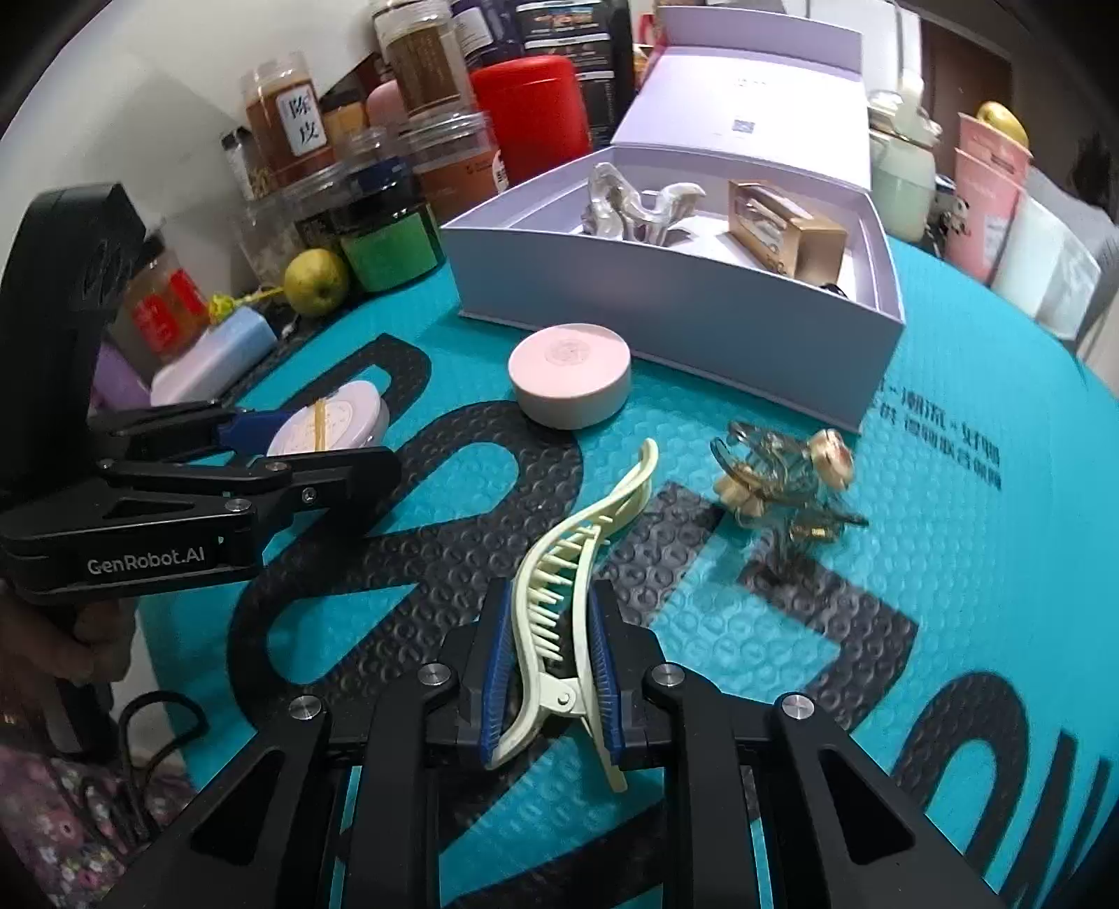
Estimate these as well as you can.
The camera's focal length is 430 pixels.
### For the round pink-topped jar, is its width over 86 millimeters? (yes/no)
No.

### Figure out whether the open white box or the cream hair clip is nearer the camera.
The cream hair clip.

